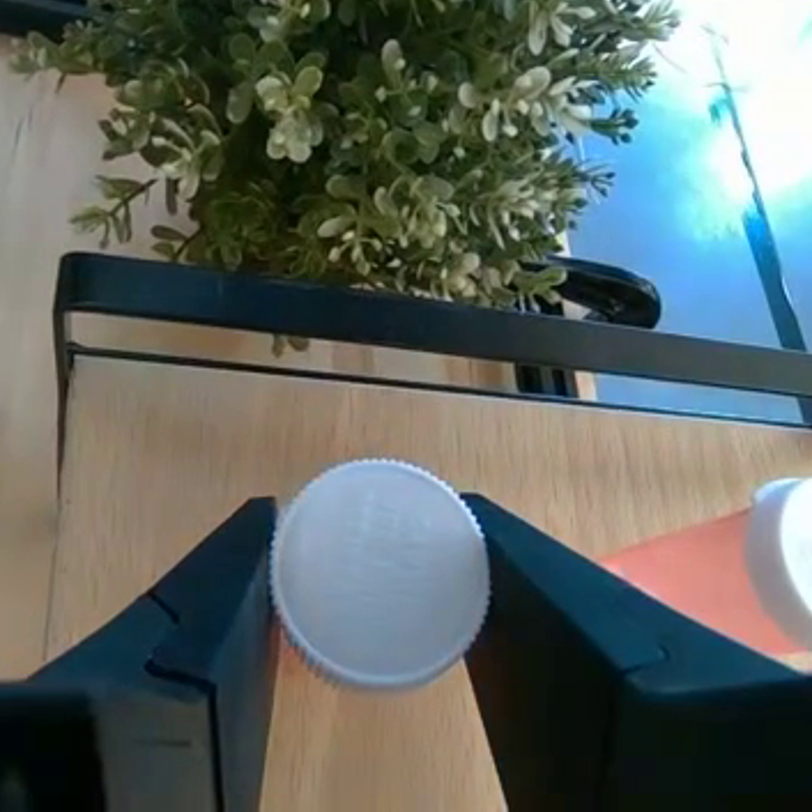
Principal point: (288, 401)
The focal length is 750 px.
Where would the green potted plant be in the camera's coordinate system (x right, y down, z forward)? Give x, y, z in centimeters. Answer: 1.2, -6.9, 18.2
